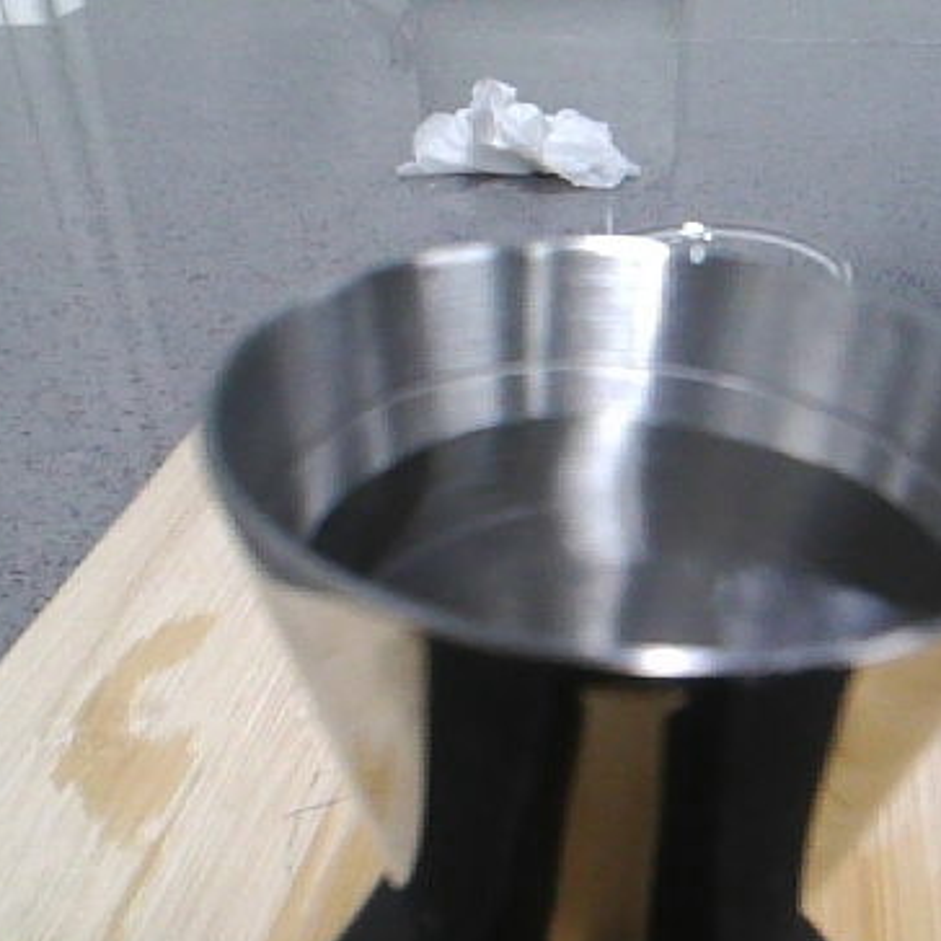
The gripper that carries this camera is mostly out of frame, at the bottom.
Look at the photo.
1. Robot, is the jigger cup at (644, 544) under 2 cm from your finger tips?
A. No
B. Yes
A
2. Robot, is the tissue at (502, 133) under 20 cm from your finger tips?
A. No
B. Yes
A
